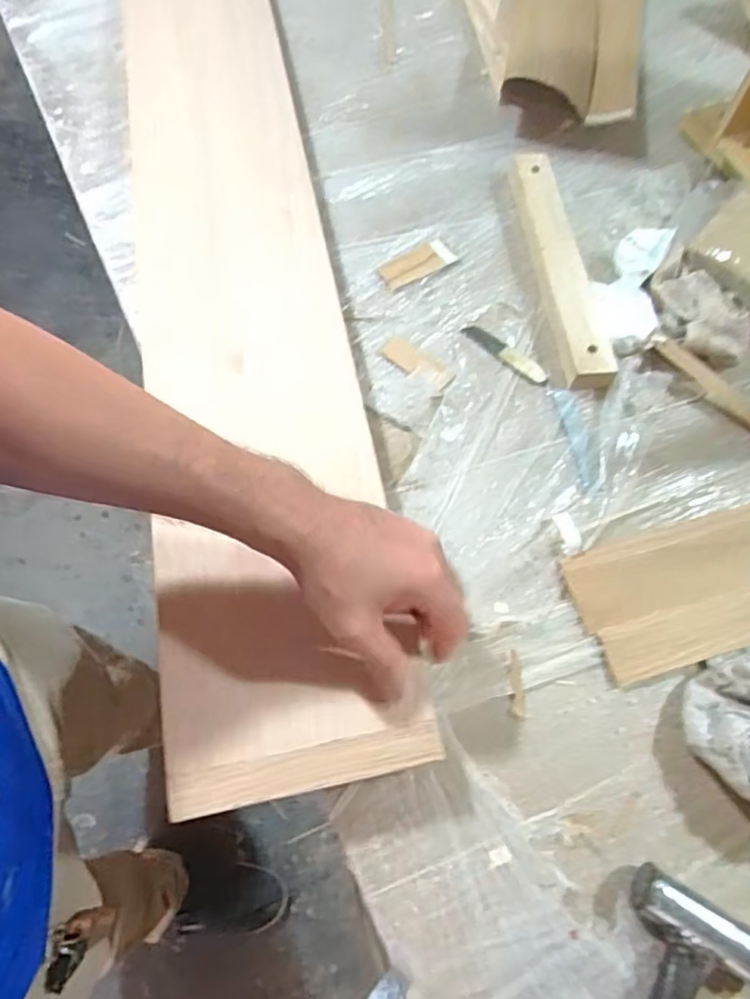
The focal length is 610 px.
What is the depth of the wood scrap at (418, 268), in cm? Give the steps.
Opposite edges: (382, 282), (449, 248)
Actual size across the view ~ 7.8 cm
Size in pixels = sqrt((449 - 382)**2 + (282 - 248)**2) = 75 px
Distance from the camera = focal length * actual size / size in pixels = 610 * 7.8 / 75 = 63.4 cm
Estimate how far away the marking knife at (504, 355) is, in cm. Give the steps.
Opposite edges: (463, 327), (547, 383)
Actual size across the view ~ 9.8 cm
Size in pixels = sqrt((547 - 463)**2 + (383 - 327)**2) = 101 px
Distance from the camera = focal length * actual size / size in pixels = 610 * 9.8 / 101 = 59.2 cm
